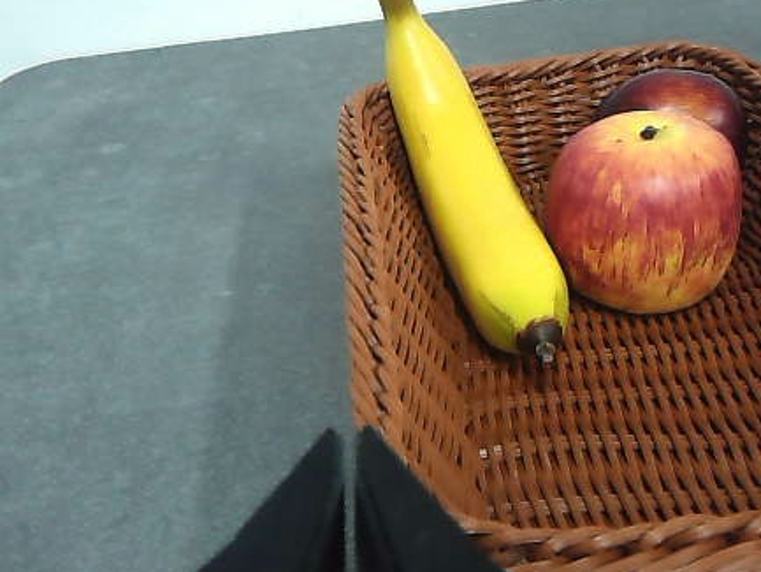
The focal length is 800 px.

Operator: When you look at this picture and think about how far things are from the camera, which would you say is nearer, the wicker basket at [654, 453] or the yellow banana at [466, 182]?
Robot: The wicker basket is nearer the lens.
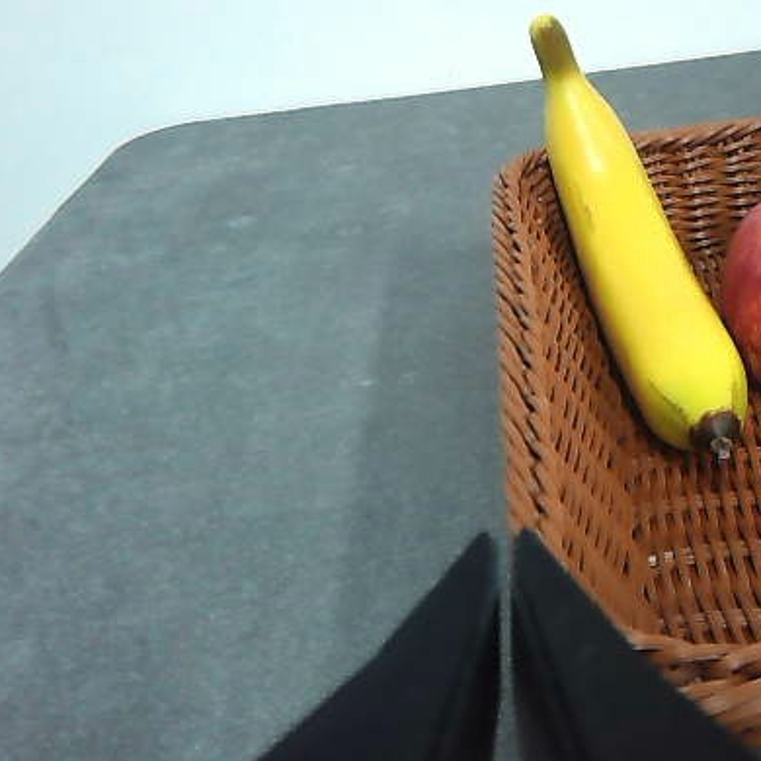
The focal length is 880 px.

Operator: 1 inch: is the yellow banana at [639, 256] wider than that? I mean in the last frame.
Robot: yep
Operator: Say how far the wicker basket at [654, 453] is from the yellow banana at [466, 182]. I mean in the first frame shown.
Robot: I get 4.9 inches.
